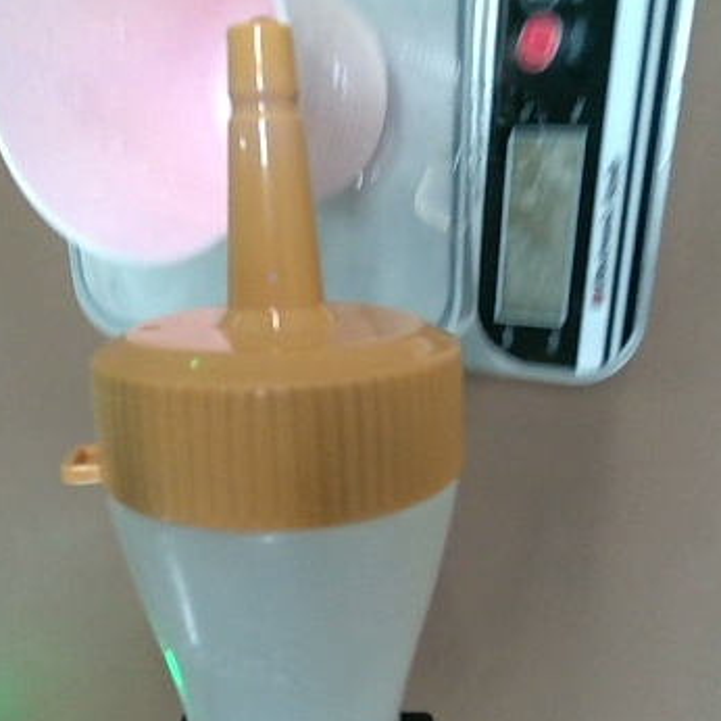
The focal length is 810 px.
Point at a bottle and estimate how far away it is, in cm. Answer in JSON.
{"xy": [280, 451], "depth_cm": 8.1}
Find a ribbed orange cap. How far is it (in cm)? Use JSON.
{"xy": [284, 409], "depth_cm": 8.0}
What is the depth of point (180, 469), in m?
0.083
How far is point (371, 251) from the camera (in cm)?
24.5
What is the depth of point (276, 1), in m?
0.151
